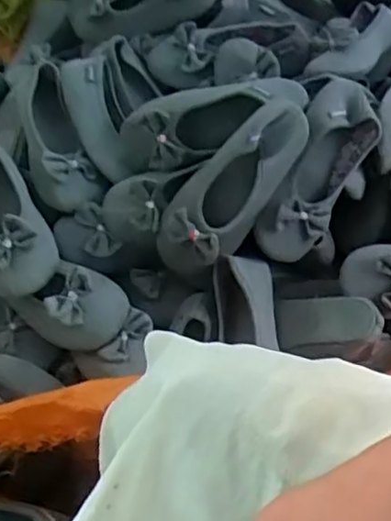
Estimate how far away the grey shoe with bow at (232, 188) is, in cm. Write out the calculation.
Endpoints: (290, 101), (173, 270)
Actual span ≈ 24.4 cm
Span in the image = √((290 − 173)² + (270 − 101)²) = 206 px
Focal length ≈ 630 px
Distance = focal length × actual span / span in the image = 630 × 24.4 / 206 = 74.6 cm
